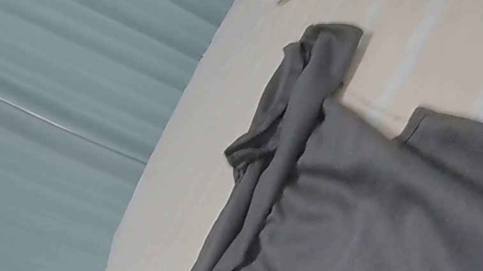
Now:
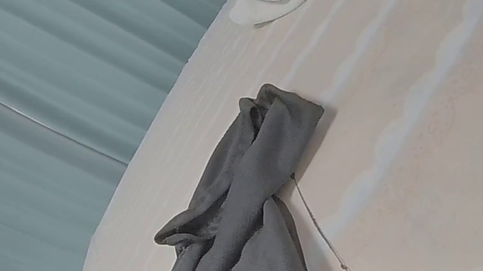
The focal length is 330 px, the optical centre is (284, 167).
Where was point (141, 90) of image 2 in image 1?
[155, 89]
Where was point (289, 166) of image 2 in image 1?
[339, 73]
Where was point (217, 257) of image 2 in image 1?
[283, 155]
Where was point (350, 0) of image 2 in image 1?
out of view
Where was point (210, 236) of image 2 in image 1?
[270, 150]
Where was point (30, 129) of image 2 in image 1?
[48, 132]
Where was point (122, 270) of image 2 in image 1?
[161, 235]
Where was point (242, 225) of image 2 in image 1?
[305, 123]
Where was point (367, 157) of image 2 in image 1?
[402, 51]
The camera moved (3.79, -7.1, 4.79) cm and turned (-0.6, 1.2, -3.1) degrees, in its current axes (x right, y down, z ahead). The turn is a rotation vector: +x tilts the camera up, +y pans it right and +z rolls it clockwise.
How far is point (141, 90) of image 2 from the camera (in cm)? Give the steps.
Same point in image 1: (155, 89)
Lens distortion: too large to triangulate
Estimated depth ≈ 148.8 cm
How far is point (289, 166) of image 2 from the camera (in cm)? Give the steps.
Same point in image 1: (339, 73)
Lens distortion: small
Without the rotation = (339, 73) rotated by (0.6, -1.2, 3.1) degrees = (337, 73)
Disparity in y = 73 - 166 = -93 px
Pixels from centre = 73 - 167 = -94 px
Depth = (focal length * move down - pixels from centre * move ahead) / disparity = (330 * (-7.1) - (-94) * 4.79) / (-93) = (-2343 - (-450.26)) / (-93) = -1892.74 / (-93) = 20.4 cm
